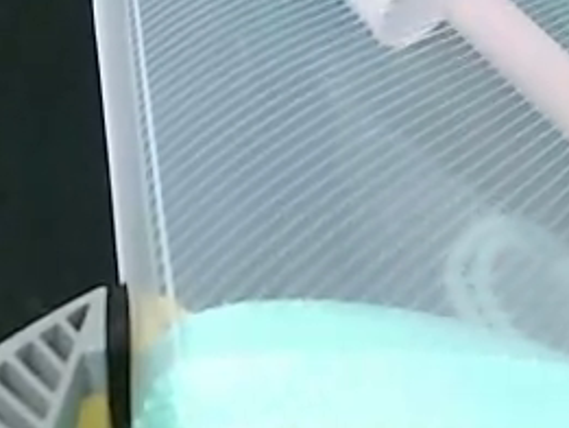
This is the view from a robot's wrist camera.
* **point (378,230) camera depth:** 17.9 centimetres
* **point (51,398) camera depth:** 10.7 centimetres
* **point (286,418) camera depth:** 10.3 centimetres
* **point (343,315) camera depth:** 12.0 centimetres
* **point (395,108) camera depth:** 20.0 centimetres
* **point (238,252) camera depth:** 16.2 centimetres
